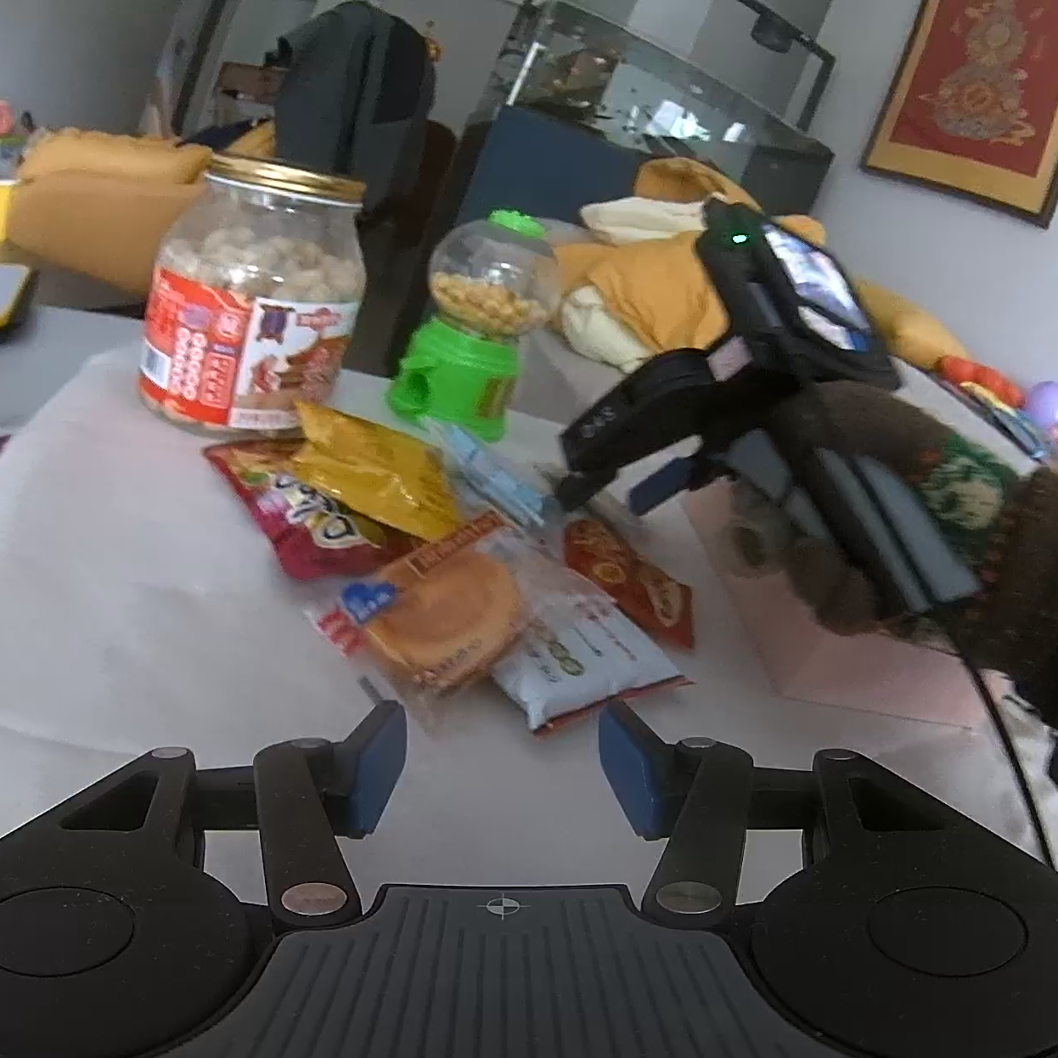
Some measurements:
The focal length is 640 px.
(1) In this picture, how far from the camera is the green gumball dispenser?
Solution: 36.0 centimeters
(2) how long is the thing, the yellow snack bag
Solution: 6.9 centimeters
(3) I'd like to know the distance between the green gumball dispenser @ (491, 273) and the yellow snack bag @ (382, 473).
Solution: 17.9 centimeters
